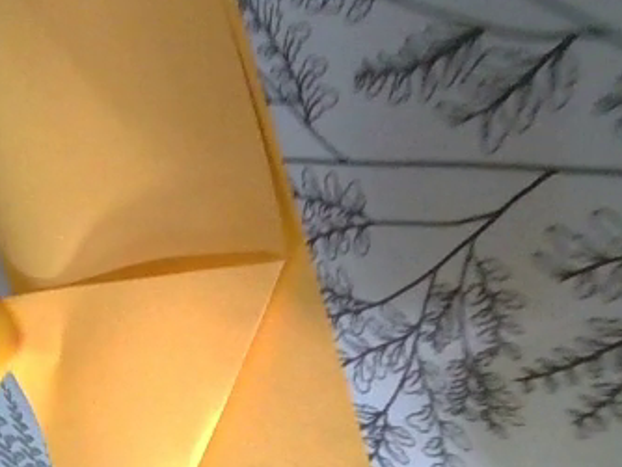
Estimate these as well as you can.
Tell me the distance from the viewpoint to pixel x=593, y=17.
a. 7.0 cm
b. 3.4 cm
a. 7.0 cm
which one is more distant pixel x=580, y=84 or pixel x=198, y=354
a. pixel x=198, y=354
b. pixel x=580, y=84
a. pixel x=198, y=354
From the camera's point of view, which is nearer: pixel x=323, y=86 or the paper near x=77, y=80?
a. pixel x=323, y=86
b. the paper near x=77, y=80
a. pixel x=323, y=86
quick q: pixel x=164, y=384 farther from cam than pixel x=360, y=218?
a. No
b. Yes
b. Yes
What's the distance to pixel x=311, y=105 from the camera position?
a. 4.5 cm
b. 20.4 cm
c. 43.4 cm
d. 9.6 cm
d. 9.6 cm
Next, the distance between the paper near x=77, y=80 and pixel x=593, y=17.
a. 34.1 cm
b. 17.4 cm
c. 4.5 cm
d. 8.9 cm
d. 8.9 cm
Based on this photo, what's the distance between pixel x=323, y=86 and pixel x=580, y=84?
a. 3.2 cm
b. 1.6 cm
a. 3.2 cm
